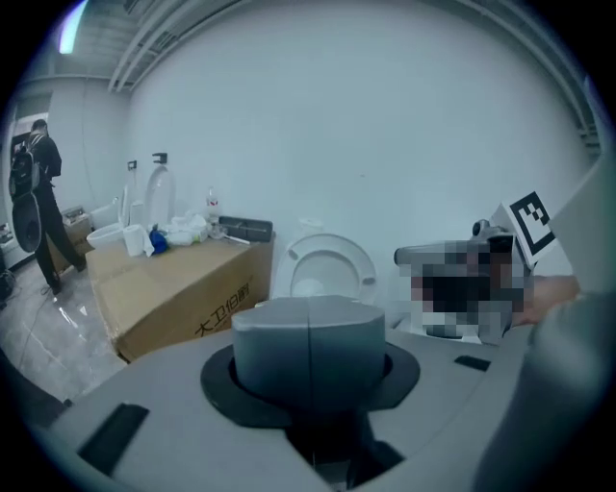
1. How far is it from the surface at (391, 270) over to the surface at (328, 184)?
21.5 inches
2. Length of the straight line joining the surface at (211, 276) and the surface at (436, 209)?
39.6 inches
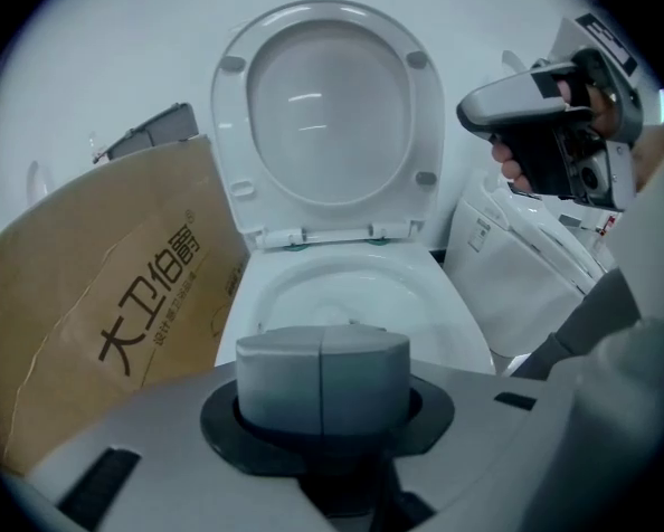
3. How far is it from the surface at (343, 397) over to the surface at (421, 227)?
13.0 inches
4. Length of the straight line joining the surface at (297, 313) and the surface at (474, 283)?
24.6 inches
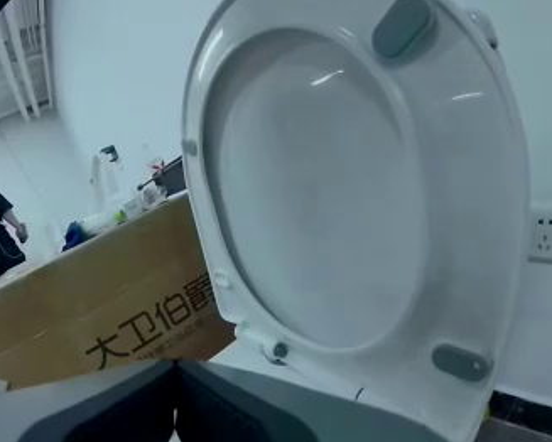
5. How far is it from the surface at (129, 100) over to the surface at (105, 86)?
12.8 inches
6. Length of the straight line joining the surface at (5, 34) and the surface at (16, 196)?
87.7 inches
